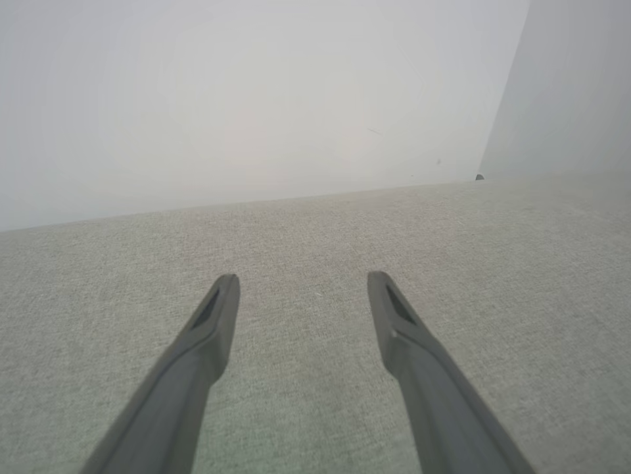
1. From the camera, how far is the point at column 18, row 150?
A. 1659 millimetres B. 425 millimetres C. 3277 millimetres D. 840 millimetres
B.
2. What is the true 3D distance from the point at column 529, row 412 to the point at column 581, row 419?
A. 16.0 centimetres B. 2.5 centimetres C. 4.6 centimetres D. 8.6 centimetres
B.
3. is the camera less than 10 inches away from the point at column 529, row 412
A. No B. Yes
B.
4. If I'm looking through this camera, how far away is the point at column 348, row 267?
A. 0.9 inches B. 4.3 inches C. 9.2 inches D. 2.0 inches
C.
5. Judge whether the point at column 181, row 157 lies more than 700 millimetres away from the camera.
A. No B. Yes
A.
